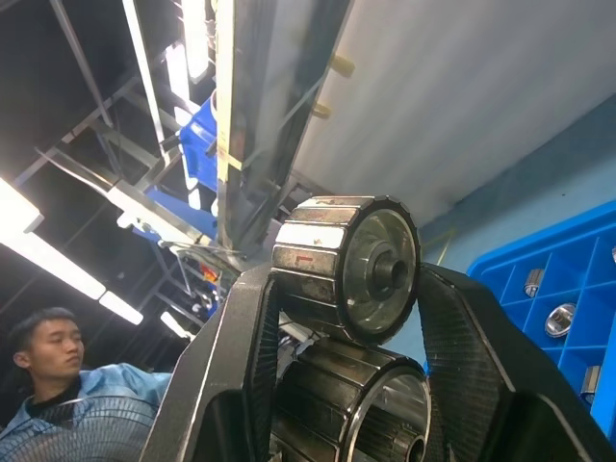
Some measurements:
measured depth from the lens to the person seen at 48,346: 93 centimeters.
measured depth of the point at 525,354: 6 centimeters.
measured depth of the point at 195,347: 7 centimeters.
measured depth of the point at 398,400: 9 centimeters.
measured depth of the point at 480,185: 84 centimeters.
